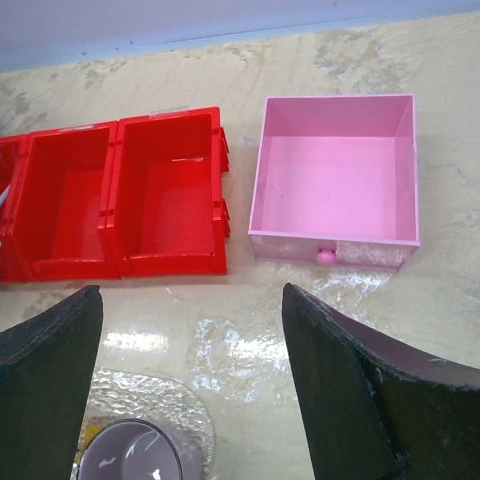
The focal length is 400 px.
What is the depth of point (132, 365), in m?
0.428
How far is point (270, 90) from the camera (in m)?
0.525
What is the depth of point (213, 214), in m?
0.385
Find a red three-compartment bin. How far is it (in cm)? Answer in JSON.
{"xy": [113, 199], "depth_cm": 41.6}
